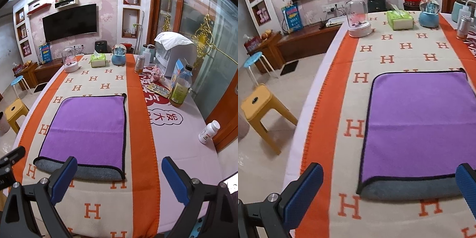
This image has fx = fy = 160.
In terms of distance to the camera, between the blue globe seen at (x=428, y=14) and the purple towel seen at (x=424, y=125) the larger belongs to the blue globe.
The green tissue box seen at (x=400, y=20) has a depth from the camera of 571 mm.
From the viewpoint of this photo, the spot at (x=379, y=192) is 253 mm away.
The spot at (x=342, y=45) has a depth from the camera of 607 mm.
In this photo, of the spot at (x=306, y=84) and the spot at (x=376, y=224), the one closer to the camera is the spot at (x=376, y=224).
